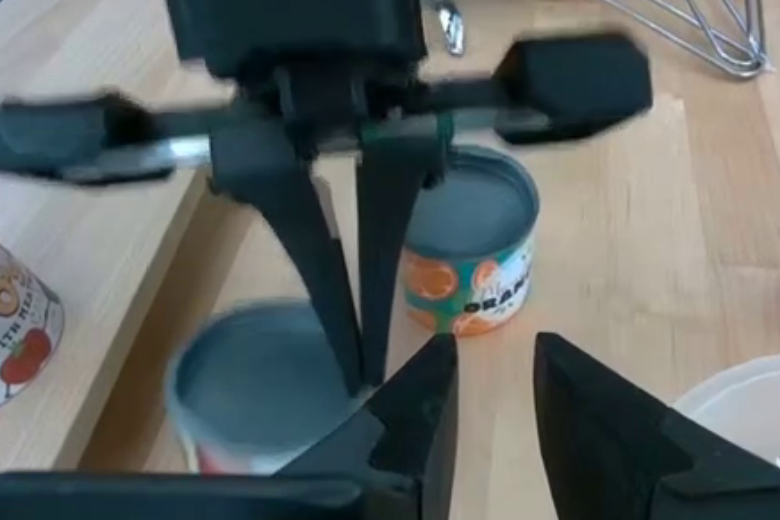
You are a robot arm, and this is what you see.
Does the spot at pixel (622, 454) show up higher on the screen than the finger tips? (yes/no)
No.

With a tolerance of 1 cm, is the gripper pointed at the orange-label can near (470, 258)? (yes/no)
no

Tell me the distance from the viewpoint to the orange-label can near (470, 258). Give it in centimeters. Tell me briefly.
Looks like 22.1 cm.

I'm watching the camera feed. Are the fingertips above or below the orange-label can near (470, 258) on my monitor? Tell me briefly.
The fingertips appear below the orange-label can near (470, 258) in the picture.

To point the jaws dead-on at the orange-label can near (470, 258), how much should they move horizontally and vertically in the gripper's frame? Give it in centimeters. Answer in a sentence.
The gripper should go 0.1 cm to the right and 2.1 cm down.

